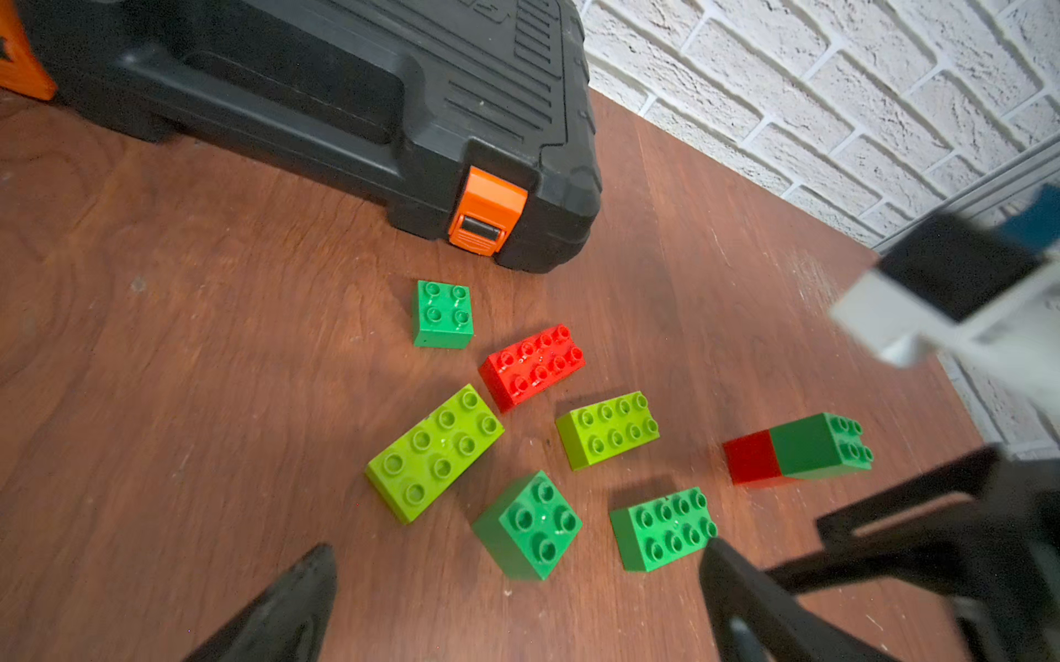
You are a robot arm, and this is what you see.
How big is the orange latch at pixel (491, 205) along its longest side? Answer: 2 inches
Range to the green square at pixel (443, 325)? Answer: 8 inches
Judging from the image, how far is the lime lego brick at pixel (425, 460) from the orange latch at pixel (491, 205)? Answer: 5 inches
how wide is the green square at pixel (443, 325), more than 2 inches? Reply YES or NO. Answer: NO
Could a parallel gripper set to 2 inches close around the lime lego brick at pixel (425, 460)? Reply YES or NO. Answer: YES
